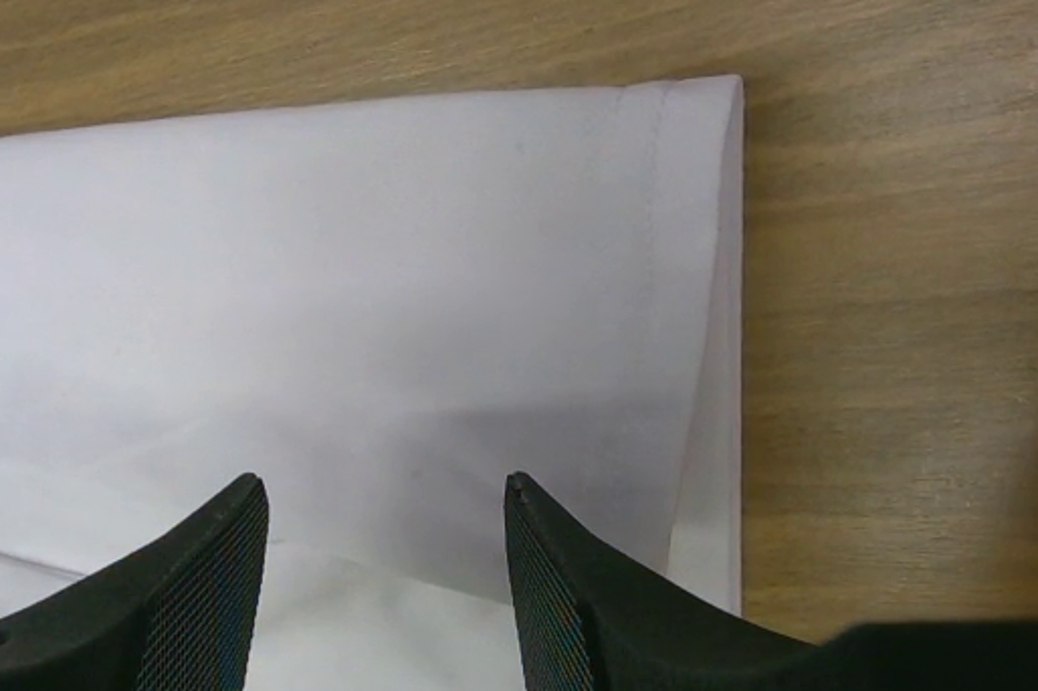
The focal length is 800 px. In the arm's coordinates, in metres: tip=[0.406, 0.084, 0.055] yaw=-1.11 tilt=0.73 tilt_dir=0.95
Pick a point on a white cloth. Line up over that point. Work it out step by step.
White cloth: pixel (378, 306)
Spot straight below the gripper: (435, 447)
Offset right in the picture ≈ -0.016 m
Offset up in the picture ≈ 0.029 m
Picture right, in the arm's axes = (cos(yaw), sin(yaw)) = (cos(-1.11), sin(-1.11)) = (0.445, -0.896)
Picture up, in the arm's axes = (-sin(yaw), cos(yaw)) = (0.896, 0.445)
Move = offset right × picture right + offset up × picture up = -0.016 × (0.445, -0.896) + 0.029 × (0.896, 0.445) = (0.019, 0.027) m
New position = tip + move = (0.406, 0.084) + (0.019, 0.027) = (0.425, 0.111) m
Distance to move = √(0.019² + 0.027²) = 0.033 m
Lined up already (within 0.02 m)? 0.033 ≥ 0.02, so no
